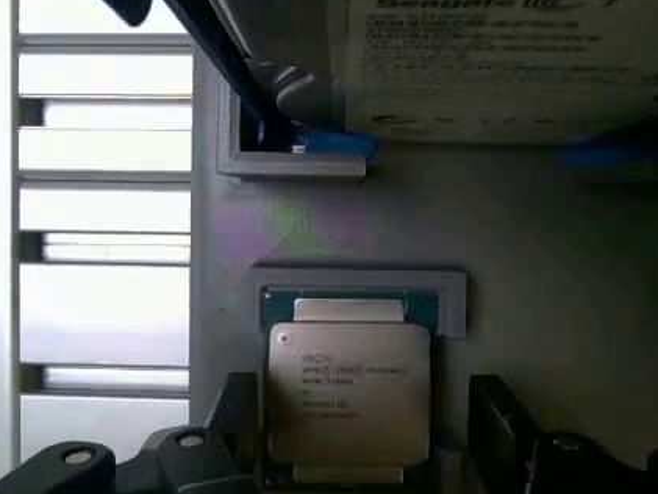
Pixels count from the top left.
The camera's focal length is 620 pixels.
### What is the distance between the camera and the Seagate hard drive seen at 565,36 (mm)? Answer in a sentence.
It's 66 millimetres away.

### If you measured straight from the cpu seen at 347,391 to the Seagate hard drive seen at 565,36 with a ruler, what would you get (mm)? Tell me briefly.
Looks like 114 millimetres.

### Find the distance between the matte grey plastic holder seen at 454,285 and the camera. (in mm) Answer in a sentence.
That's 161 millimetres.

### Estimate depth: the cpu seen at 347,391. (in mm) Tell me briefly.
Around 160 millimetres.

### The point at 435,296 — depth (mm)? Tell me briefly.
163 millimetres from the camera.

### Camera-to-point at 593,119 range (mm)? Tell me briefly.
Looks like 116 millimetres.

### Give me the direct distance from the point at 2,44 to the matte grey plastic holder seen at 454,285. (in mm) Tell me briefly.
147 millimetres or so.

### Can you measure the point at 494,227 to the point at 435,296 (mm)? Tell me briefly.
About 27 millimetres.

